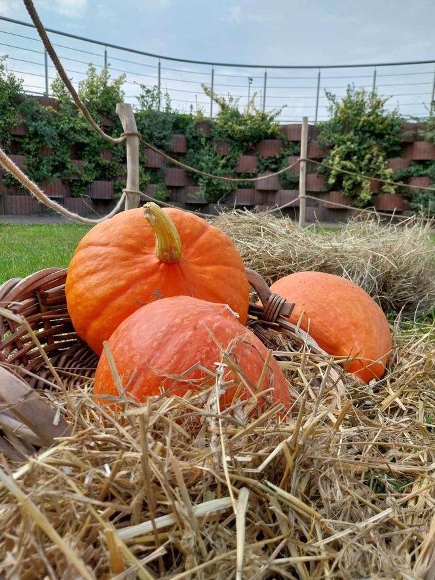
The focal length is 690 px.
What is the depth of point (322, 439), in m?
0.727
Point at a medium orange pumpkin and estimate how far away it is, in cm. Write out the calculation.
Location: (183, 350)
Endpoints: (103, 352), (274, 359)
Size in pixels = √((274 - 103)² + (359 - 352)²) = 171 px
True size ≈ 19.5 cm
Depth = focal length · true size / size in pixels = 690 · 19.5 / 171 = 78.7 cm
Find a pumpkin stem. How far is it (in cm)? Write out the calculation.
Location: (164, 234)
Endpoints: (150, 201), (175, 261)
Size in pixels = √((175 - 150)² + (261 - 201)²) = 65 px
True size ≈ 8.6 cm
Depth = focal length · true size / size in pixels = 690 · 8.6 / 65 = 91.3 cm
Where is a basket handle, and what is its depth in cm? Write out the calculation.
Location: (268, 299)
Endpoints: (245, 268), (285, 316)
Size in pixels = √((285 - 245)² + (316 - 268)²) = 62 px
True size ≈ 9.1 cm
Depth = focal length · true size / size in pixels = 690 · 9.1 / 62 = 101.3 cm
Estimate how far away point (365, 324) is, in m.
1.027
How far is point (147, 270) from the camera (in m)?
0.930
